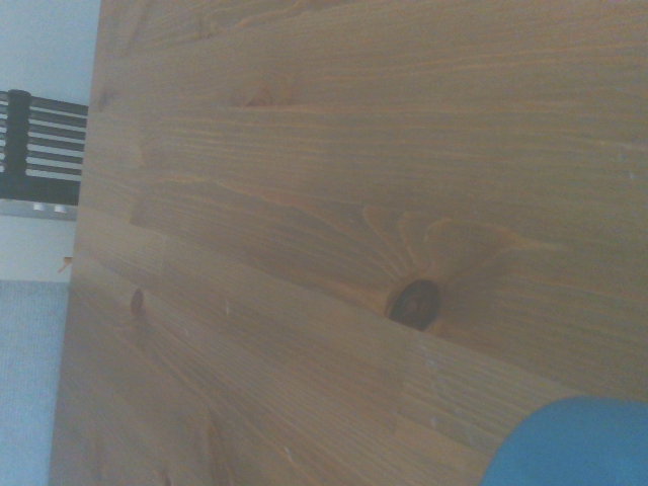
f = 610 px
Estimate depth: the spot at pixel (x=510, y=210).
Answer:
21.4 cm.
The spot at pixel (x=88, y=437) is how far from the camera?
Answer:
56.6 cm.
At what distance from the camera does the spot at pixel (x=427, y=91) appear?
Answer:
24.9 cm.
